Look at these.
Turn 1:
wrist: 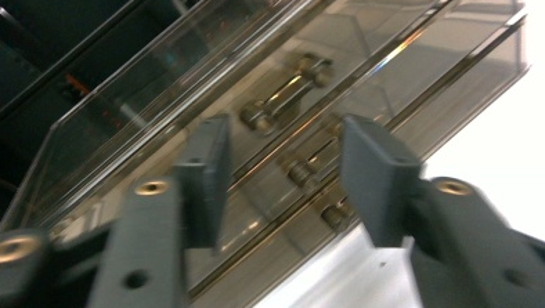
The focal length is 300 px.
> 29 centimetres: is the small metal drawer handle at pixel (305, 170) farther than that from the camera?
No
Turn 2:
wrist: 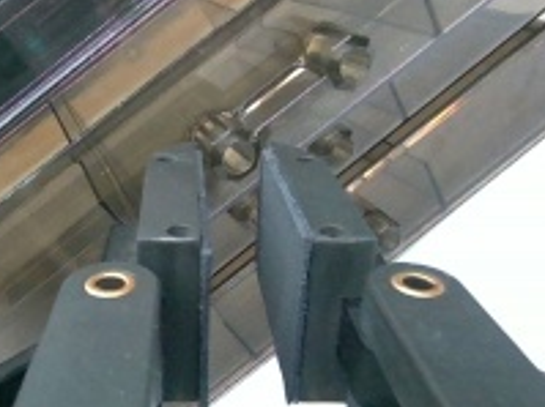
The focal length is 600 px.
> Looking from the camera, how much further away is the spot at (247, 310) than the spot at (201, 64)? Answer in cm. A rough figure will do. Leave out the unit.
3
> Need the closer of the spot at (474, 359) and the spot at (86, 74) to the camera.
spot at (474, 359)
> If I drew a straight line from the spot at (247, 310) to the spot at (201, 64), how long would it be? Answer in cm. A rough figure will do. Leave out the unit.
7
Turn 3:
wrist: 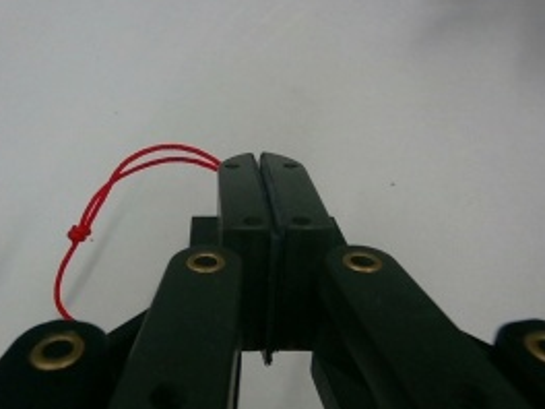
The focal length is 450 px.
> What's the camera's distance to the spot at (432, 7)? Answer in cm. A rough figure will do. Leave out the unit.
22
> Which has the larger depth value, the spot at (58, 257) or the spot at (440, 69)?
spot at (440, 69)
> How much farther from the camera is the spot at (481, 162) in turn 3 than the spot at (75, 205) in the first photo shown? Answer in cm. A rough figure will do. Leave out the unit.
8
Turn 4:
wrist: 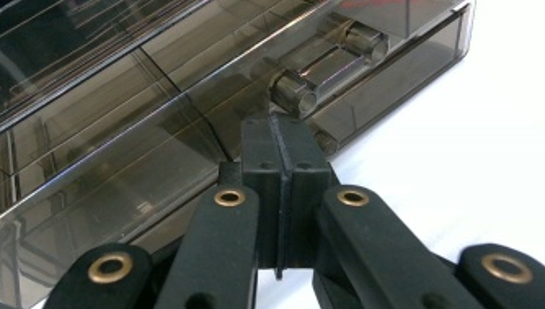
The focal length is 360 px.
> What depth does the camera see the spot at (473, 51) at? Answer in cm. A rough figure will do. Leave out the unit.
21
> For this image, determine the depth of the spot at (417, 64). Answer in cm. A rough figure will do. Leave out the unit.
19
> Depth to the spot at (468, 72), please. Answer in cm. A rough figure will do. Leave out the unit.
21
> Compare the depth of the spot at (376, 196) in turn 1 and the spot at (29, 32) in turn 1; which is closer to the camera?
spot at (376, 196) in turn 1
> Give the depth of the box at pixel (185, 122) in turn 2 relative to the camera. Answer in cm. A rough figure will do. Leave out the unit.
13
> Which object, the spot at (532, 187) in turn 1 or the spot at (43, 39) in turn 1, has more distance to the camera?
spot at (43, 39) in turn 1
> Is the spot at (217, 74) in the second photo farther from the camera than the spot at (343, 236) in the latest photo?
Yes
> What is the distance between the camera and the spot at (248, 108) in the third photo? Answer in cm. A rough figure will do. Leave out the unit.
19
